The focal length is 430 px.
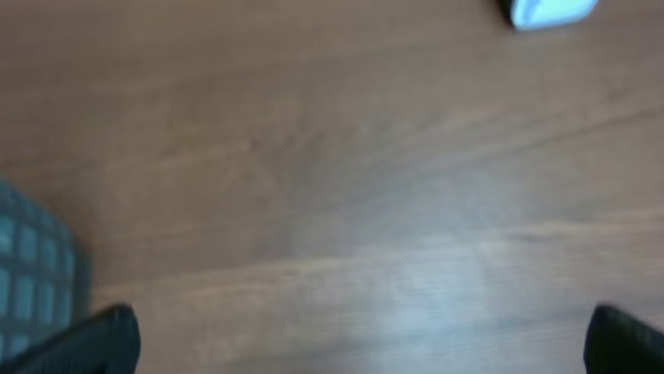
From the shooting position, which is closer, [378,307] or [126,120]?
[378,307]

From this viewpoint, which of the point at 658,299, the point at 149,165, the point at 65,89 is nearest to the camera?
the point at 658,299

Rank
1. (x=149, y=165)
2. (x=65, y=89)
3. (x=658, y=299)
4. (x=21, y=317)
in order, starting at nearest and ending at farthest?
(x=21, y=317)
(x=658, y=299)
(x=149, y=165)
(x=65, y=89)

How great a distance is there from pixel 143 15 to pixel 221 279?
0.322m

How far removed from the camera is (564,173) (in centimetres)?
37.8

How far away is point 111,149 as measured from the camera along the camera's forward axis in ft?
1.403

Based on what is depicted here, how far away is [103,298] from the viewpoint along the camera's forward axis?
0.373 m

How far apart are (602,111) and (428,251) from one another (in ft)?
0.736

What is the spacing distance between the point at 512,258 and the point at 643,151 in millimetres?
168

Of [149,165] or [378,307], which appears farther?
[149,165]

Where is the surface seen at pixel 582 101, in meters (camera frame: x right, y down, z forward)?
(0.247, -0.084, 0.405)

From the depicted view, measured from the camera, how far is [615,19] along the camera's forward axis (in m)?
0.438

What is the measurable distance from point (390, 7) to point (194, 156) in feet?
0.866

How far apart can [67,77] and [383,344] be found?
0.421m

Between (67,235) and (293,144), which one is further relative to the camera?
(293,144)

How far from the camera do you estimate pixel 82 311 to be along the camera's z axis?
14.12 inches

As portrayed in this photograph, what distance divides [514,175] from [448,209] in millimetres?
71

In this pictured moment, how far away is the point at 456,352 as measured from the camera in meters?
0.332

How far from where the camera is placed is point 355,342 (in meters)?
0.341

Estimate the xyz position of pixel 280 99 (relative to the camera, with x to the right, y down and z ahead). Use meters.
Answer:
(-0.051, -0.088, 0.433)

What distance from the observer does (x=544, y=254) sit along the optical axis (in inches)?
13.90

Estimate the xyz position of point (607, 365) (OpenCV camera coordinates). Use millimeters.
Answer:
(56, 36, 83)

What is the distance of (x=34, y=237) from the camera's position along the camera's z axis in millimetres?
293
